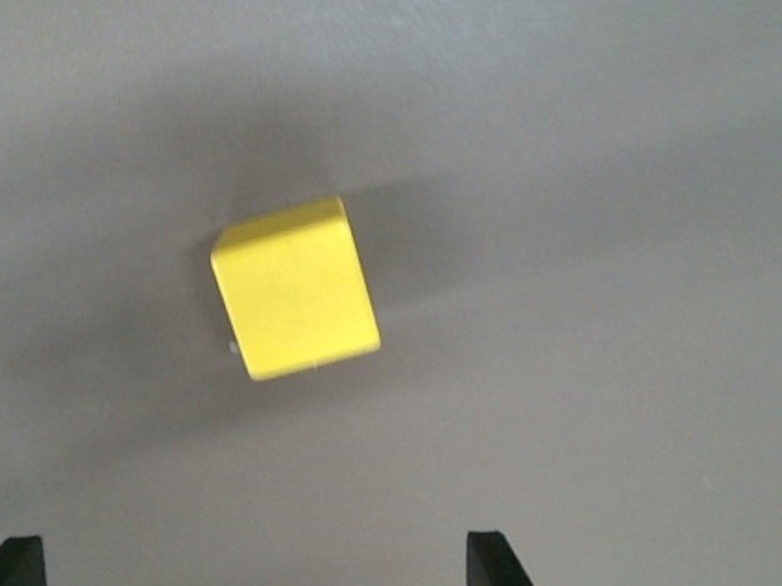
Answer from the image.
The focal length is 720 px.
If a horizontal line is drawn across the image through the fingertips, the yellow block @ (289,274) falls above it.
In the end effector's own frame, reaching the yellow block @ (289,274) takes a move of 0.6 centimeters to the right, 5.3 centimeters up and 9.8 centimeters forward.
